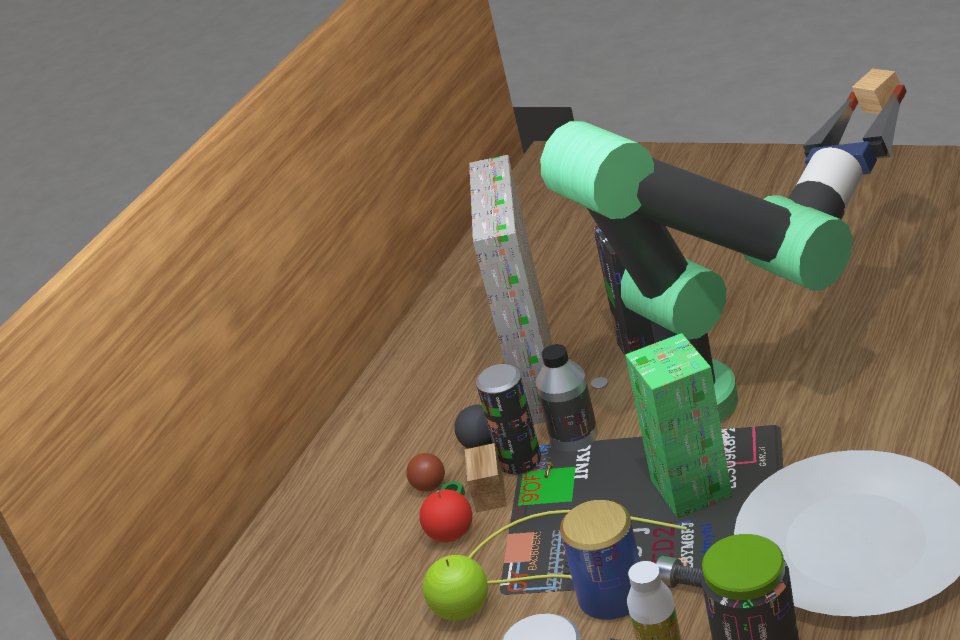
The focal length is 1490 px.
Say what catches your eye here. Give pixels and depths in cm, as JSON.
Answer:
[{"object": "box", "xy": [509, 272], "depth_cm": 173.5}]

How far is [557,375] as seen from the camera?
1753 mm

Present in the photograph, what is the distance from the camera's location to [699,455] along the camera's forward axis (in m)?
1.629

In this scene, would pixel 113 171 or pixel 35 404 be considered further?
pixel 113 171

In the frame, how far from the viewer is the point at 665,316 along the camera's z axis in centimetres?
169.0

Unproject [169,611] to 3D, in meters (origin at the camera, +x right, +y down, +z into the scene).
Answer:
(-0.364, 0.342, 1.744)

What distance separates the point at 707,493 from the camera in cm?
166.0

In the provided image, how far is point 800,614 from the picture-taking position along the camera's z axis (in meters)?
1.512

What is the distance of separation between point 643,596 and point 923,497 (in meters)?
0.362

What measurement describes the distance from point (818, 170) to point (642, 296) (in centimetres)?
24.6

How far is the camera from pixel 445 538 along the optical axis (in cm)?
169.4

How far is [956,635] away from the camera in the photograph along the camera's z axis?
144.7 cm

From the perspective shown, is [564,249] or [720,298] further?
[564,249]

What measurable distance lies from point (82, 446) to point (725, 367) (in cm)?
76.2

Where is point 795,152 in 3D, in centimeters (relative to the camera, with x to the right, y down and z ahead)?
(48.1, -25.5, 226.8)

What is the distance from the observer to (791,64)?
411.6cm

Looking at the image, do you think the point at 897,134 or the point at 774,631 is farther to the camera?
the point at 897,134

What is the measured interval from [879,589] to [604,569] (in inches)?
10.98
